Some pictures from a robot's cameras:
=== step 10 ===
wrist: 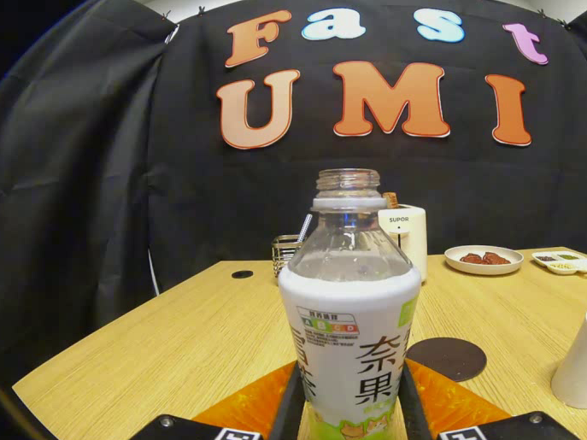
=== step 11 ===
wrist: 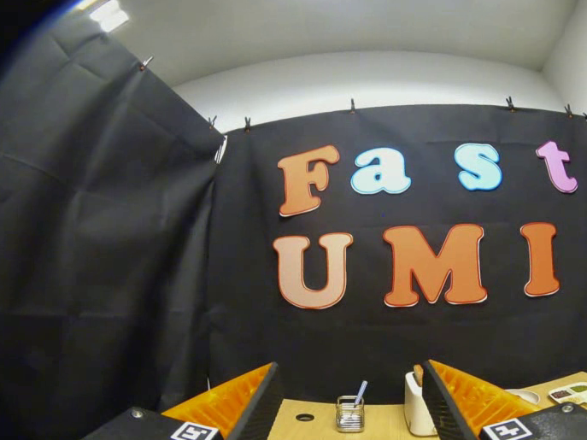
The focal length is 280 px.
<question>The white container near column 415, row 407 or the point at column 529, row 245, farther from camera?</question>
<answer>The point at column 529, row 245</answer>
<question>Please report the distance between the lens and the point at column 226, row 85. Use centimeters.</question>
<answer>Approx. 255.6 centimetres</answer>
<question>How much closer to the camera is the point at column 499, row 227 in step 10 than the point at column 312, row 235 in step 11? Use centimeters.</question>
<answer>37.9 centimetres</answer>
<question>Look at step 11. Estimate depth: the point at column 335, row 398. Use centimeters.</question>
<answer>Approx. 80.0 centimetres</answer>
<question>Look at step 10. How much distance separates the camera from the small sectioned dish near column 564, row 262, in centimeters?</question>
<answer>Approx. 39.7 centimetres</answer>
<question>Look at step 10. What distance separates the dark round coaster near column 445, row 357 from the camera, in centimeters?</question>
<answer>Approx. 22.8 centimetres</answer>
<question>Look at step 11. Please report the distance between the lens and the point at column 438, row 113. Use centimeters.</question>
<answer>Approx. 115.0 centimetres</answer>
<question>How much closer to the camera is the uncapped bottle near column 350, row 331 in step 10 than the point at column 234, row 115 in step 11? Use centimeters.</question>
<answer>220.2 centimetres</answer>
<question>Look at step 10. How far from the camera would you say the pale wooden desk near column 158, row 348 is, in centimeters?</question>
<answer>Approx. 30.4 centimetres</answer>
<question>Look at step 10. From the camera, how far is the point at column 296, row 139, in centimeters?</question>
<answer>Approx. 81.4 centimetres</answer>
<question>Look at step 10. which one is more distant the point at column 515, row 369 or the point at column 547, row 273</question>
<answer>The point at column 547, row 273</answer>
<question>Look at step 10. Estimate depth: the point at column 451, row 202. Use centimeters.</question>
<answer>Approx. 72.5 centimetres</answer>
